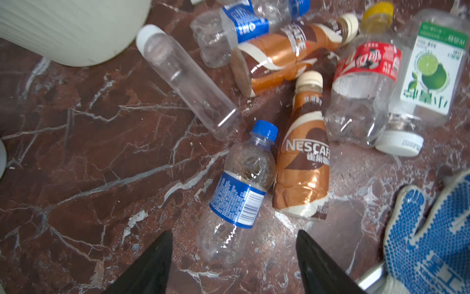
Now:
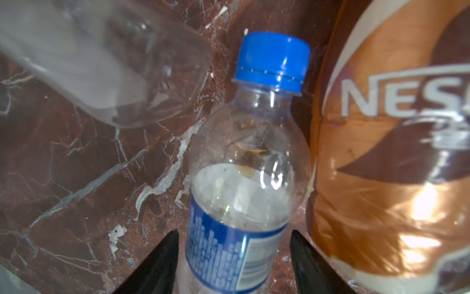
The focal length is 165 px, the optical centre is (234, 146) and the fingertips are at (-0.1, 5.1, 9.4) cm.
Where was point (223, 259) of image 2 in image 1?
[236, 200]
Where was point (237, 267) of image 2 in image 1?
[241, 206]
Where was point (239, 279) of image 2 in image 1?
[240, 214]
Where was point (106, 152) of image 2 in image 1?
[163, 156]
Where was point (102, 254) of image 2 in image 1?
[112, 238]
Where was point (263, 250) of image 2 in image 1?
[254, 200]
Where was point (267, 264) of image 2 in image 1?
[253, 212]
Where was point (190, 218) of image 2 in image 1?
[220, 185]
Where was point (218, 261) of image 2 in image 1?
[233, 201]
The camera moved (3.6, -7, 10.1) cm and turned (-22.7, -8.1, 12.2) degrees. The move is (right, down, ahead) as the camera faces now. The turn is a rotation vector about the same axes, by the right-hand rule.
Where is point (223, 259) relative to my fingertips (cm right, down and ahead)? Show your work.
Same point in image 1: (236, 200)
Lens distortion: small
With the camera's turn undone = (236, 200) rotated by (22.7, 8.1, -12.2) degrees = (263, 129)
Parallax in y = 129 − 259 = -130 px
Pixels from centre = 129 − 146 = -17 px
Depth = (focal length × move down − pixels from centre × move ahead) / parallax = (165 × (-7) − (-17) × 10.1) / (-130) = (-1155 − (-171.7)) / (-130) = -983.3 / (-130) = 7.6 cm
Right of the camera ≈ -0.5 cm
Down from the camera ≈ 4.9 cm
From the fingertips = (right, down, depth) − fingertips = (-0.5, 4.9, 7.6) − (-0.1, 5.1, 9.4) = (-0.4, -0.2, -1.8) cm
Is that point where the fingertips would close? yes
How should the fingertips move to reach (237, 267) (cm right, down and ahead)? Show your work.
Same point in image 1: (241, 206)
Lens distortion: small
With the camera's turn undone = (241, 206) rotated by (22.7, 8.1, -12.2) degrees = (269, 134)
Parallax in y = 134 − 267 = -133 px
Pixels from centre = 134 − 146 = -12 px
Depth = (focal length × move down − pixels from centre × move ahead) / parallax = (165 × (-7) − (-12) × 10.1) / (-133) = (-1155 − (-121.2)) / (-133) = -1033.8 / (-133) = 7.8 cm
Right of the camera ≈ 0.1 cm
Down from the camera ≈ 5.4 cm
From the fingertips = (right, down, depth) − fingertips = (0.1, 5.4, 7.8) − (-0.1, 5.1, 9.4) = (0.2, 0.3, -1.6) cm
Is that point where the fingertips would close? yes
